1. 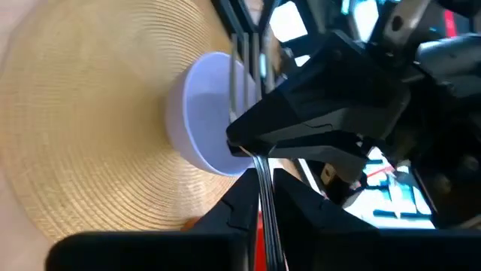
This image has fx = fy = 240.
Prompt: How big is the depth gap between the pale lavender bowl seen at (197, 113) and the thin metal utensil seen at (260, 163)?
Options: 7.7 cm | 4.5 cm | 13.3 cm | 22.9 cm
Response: 22.9 cm

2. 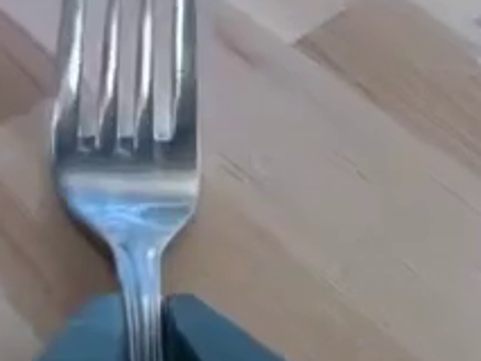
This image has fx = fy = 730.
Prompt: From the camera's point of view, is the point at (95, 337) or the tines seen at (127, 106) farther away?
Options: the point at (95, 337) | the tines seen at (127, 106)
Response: the tines seen at (127, 106)

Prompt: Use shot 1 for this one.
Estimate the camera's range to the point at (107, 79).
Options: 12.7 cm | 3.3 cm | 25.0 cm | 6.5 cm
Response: 25.0 cm

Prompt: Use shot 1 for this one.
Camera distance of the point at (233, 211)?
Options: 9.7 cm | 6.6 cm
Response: 6.6 cm

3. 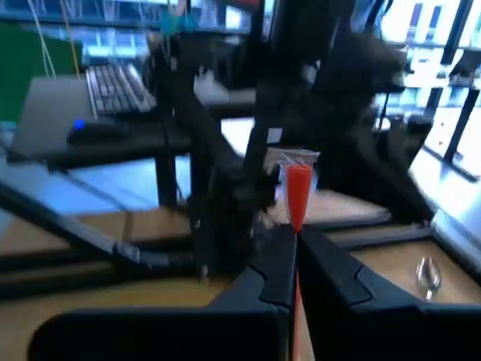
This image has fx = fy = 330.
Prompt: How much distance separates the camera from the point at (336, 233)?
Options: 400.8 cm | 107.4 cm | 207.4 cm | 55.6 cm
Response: 55.6 cm

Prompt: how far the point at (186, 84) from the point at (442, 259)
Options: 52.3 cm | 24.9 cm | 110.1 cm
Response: 52.3 cm

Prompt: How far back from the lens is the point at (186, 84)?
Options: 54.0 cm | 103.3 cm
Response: 54.0 cm

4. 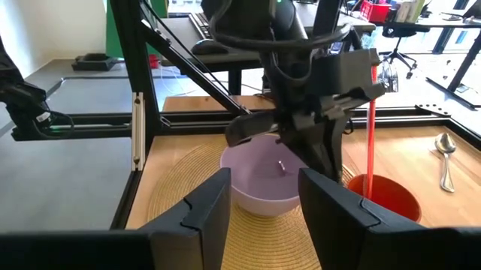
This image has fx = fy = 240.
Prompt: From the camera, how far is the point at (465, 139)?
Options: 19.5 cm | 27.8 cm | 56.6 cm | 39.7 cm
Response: 56.6 cm

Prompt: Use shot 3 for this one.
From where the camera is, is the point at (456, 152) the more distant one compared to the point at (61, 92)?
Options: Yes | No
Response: Yes

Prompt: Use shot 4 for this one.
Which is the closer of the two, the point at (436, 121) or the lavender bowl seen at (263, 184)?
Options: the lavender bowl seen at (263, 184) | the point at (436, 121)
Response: the lavender bowl seen at (263, 184)

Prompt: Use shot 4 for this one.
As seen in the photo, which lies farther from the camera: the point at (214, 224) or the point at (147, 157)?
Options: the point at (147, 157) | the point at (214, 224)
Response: the point at (147, 157)

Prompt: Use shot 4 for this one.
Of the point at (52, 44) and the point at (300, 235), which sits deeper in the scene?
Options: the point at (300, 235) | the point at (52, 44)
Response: the point at (52, 44)

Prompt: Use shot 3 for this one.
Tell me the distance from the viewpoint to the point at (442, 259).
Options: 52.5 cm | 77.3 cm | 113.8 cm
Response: 52.5 cm

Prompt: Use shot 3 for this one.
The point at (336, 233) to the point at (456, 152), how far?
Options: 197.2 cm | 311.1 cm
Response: 311.1 cm

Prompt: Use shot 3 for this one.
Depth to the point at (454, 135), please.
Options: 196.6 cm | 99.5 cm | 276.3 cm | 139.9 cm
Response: 276.3 cm

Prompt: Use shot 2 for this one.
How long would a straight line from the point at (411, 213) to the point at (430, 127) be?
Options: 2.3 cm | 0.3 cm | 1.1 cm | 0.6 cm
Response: 2.3 cm

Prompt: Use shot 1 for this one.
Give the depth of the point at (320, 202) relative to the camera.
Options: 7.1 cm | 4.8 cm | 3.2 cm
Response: 7.1 cm

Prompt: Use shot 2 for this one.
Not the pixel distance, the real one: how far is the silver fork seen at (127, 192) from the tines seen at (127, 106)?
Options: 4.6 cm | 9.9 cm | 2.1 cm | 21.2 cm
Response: 2.1 cm

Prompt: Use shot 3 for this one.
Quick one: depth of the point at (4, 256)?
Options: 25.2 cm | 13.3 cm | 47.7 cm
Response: 47.7 cm

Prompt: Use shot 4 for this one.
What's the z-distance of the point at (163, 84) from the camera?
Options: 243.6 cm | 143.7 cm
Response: 243.6 cm

